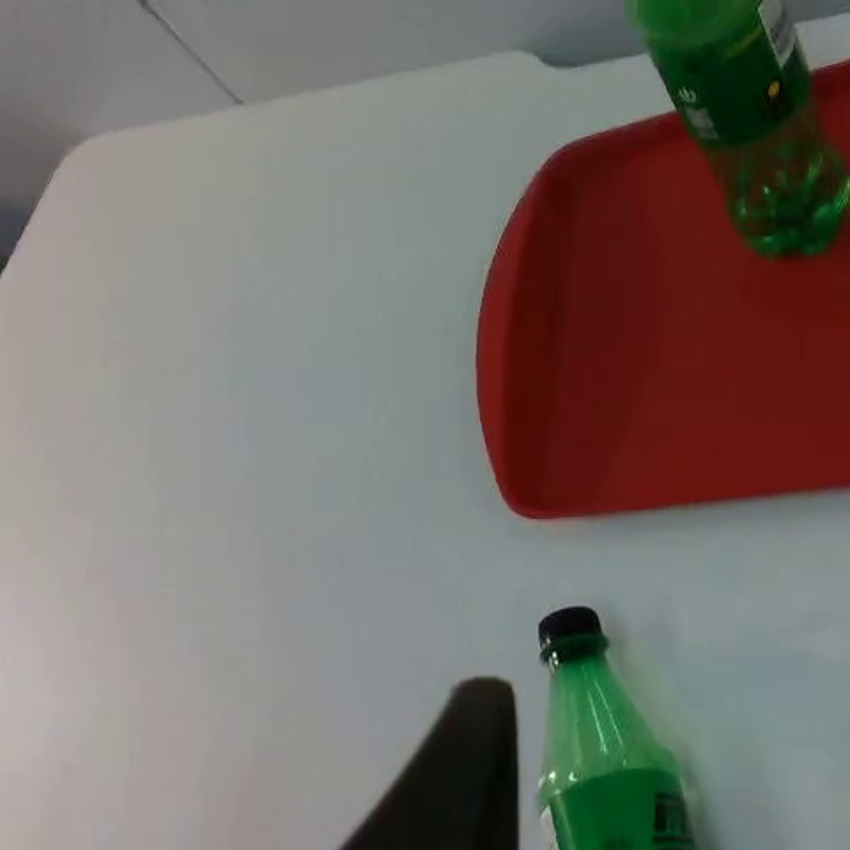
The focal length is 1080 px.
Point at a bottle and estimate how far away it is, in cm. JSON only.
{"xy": [730, 62], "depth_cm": 45.3}
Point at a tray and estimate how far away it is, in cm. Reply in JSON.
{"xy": [663, 367], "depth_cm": 57.3}
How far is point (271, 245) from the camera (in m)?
0.79
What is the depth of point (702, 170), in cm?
62.5
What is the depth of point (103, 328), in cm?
84.3
